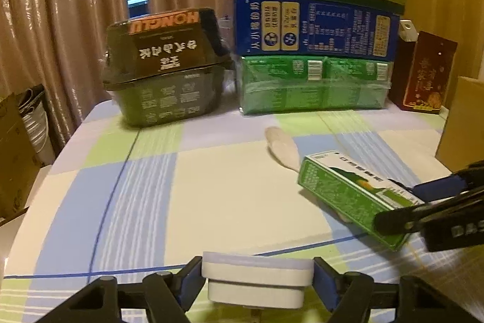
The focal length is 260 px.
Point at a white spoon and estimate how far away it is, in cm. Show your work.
Location: (282, 145)
Opposite edges: (274, 156), (294, 141)
Size in pixels = sqrt((294 - 274)^2 + (156 - 141)^2) = 25 px
Physical size: about 3.1 cm
Distance from the camera = focal length * physical size / size in pixels = 260 * 3.1 / 25 = 32.2 cm
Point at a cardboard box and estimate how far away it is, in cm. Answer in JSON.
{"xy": [268, 25], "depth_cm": 30.9}
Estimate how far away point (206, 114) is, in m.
0.401
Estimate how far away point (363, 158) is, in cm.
30.9
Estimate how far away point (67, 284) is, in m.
0.175
